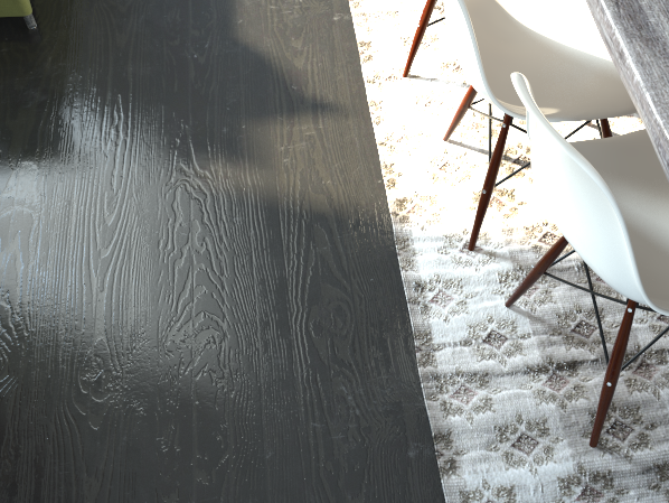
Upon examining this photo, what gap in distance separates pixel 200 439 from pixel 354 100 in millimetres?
1109

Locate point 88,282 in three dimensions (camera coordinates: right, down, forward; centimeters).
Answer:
(-60, 8, 242)

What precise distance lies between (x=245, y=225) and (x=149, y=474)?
27.4 inches

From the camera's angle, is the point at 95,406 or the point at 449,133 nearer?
the point at 95,406

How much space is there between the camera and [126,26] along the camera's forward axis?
308cm

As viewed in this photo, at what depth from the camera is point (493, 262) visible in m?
2.37

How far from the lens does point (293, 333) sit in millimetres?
2285

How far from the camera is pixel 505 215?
246 cm

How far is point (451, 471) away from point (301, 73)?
1329 millimetres

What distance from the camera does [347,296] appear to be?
92.2 inches

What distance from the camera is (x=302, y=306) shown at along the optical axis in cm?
233

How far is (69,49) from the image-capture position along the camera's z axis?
9.92 ft

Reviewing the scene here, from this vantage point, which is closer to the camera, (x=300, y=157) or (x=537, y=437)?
(x=537, y=437)

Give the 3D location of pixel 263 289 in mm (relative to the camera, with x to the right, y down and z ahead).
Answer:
(-169, 90, 2373)

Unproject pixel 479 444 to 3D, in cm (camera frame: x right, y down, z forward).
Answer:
(30, 40, 206)

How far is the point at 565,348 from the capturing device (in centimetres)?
220

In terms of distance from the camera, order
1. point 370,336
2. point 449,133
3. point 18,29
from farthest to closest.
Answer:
point 18,29
point 449,133
point 370,336

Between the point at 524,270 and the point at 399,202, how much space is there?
371 millimetres

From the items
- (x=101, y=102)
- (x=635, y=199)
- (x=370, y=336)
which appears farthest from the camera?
(x=101, y=102)

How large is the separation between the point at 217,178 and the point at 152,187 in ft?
0.56

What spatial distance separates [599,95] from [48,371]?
4.48 ft

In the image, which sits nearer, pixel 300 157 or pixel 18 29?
pixel 300 157

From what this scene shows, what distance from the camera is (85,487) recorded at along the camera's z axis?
6.80 feet
